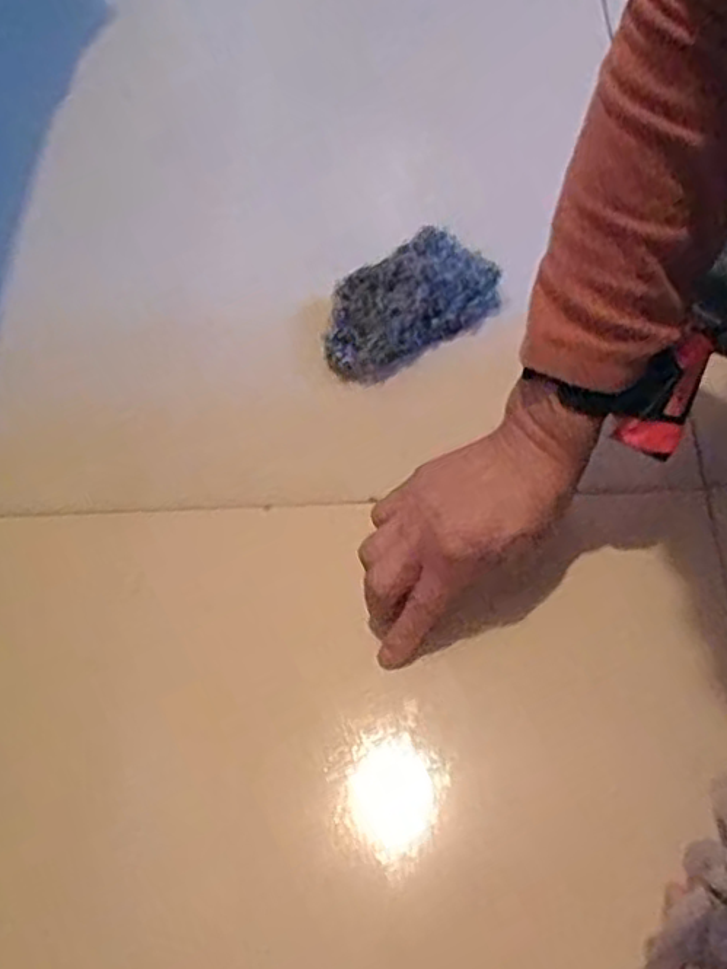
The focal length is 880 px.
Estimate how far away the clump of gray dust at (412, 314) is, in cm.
62.2
